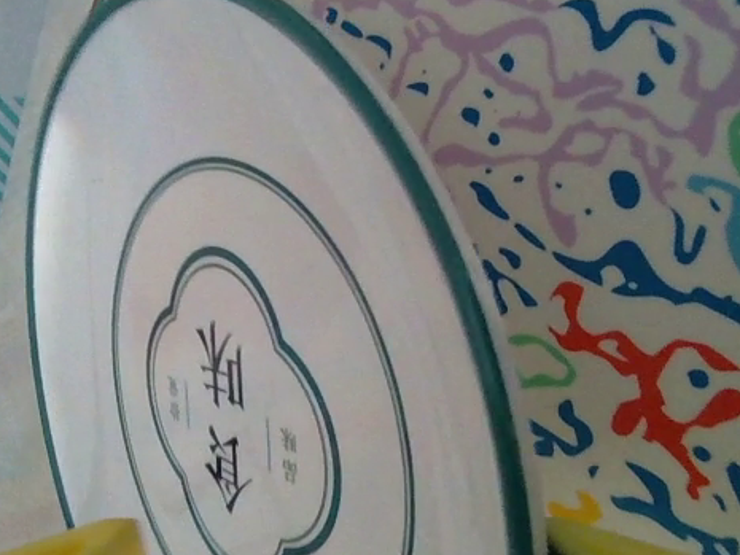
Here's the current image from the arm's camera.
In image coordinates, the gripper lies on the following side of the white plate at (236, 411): right.
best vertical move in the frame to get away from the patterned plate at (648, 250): down
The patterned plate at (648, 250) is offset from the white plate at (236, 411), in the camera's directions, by 0.072 m to the right, 0.035 m up and 0.068 m back.
